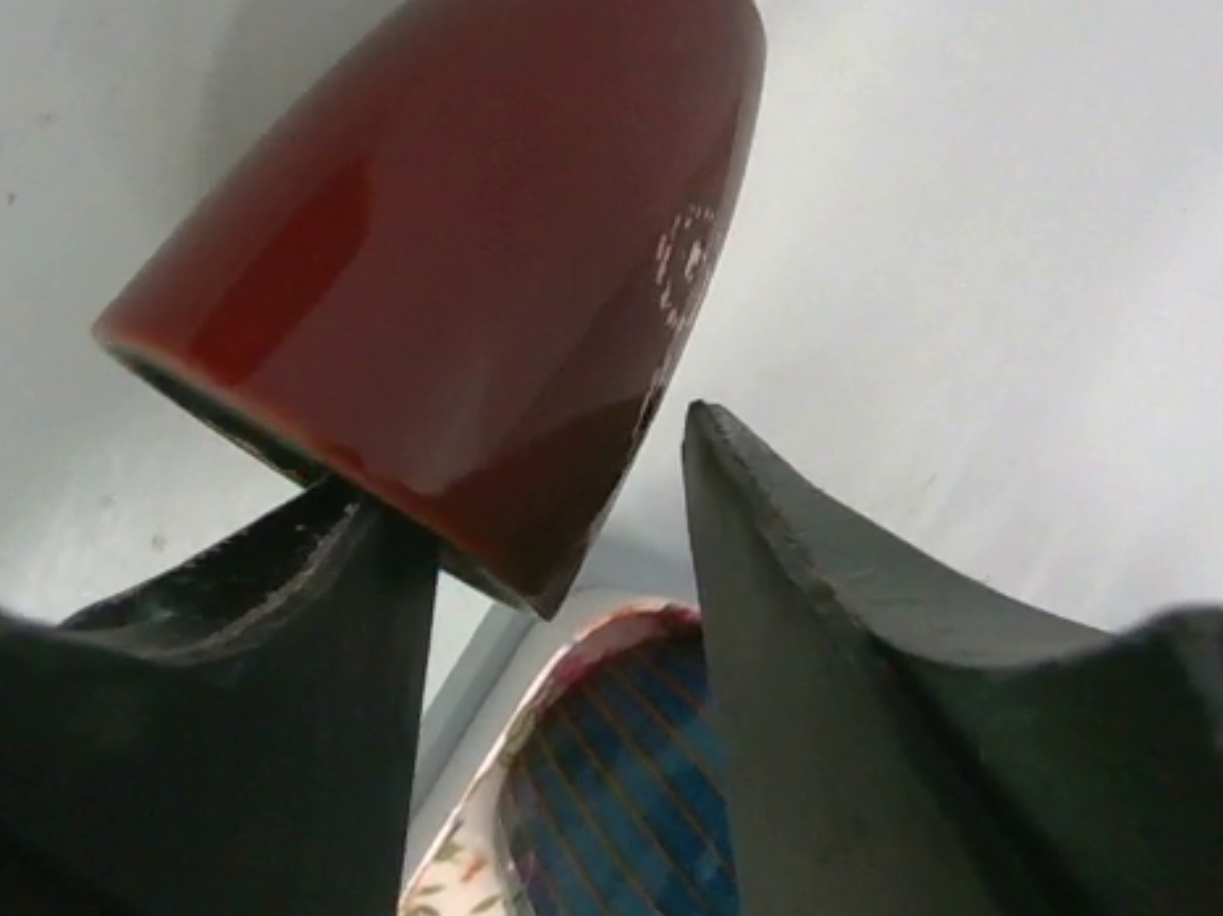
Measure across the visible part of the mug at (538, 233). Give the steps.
Physical size ~ 5.6 cm
Edge pixels: (306, 97), (690, 323)
Size in pixels = sqrt((690 - 306)**2 + (323 - 97)**2) = 446 px
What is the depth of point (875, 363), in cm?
23.9
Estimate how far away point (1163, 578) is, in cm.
34.4
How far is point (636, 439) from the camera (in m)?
0.132
